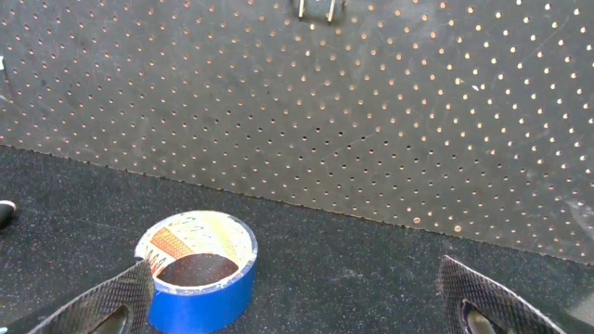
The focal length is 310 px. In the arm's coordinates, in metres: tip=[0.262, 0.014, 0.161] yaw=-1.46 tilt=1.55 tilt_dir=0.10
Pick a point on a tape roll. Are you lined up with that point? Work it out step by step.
Tape roll: at (198, 269)
Going straight down, the gripper lands: below the image
Gap right in the image ≈ -0.067 m
Gap up in the image ≈ 0.125 m
Image right, in the arm's axes = (cos(yaw), sin(yaw)) = (cos(-1.46), sin(-1.46)) = (0.111, -0.994)
Image up, in the arm's axes = (-sin(yaw), cos(yaw)) = (0.994, 0.111)
Move = gap right × image right + gap up × image up = -0.067 × (0.111, -0.994) + 0.125 × (0.994, 0.111) = (0.117, 0.080) m
New position = tip + move = (0.262, 0.014) + (0.117, 0.080) = (0.379, 0.094) m
Length of the move = √(0.117² + 0.080²) = 0.142 m
Lined up (within 0.02 m)? 0.142 ≥ 0.02, so no
